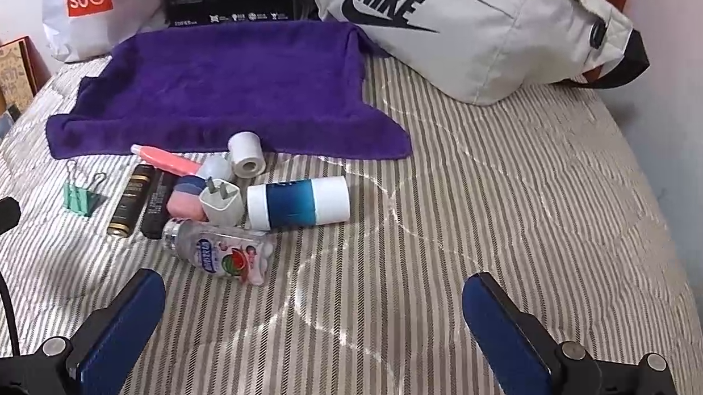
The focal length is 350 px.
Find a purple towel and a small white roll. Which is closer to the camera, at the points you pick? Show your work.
Purple towel: pixel (228, 88), depth ≈ 39.7 cm
Small white roll: pixel (246, 154), depth ≈ 29.5 cm
Compare the depths: 29.5 < 39.7
Closer to the camera: small white roll
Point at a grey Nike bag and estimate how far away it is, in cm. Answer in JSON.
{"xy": [450, 8], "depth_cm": 31.5}
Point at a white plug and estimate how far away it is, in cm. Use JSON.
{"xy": [222, 201], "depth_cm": 26.3}
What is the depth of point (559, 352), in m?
0.061
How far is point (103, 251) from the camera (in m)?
0.263
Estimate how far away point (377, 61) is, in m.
0.434
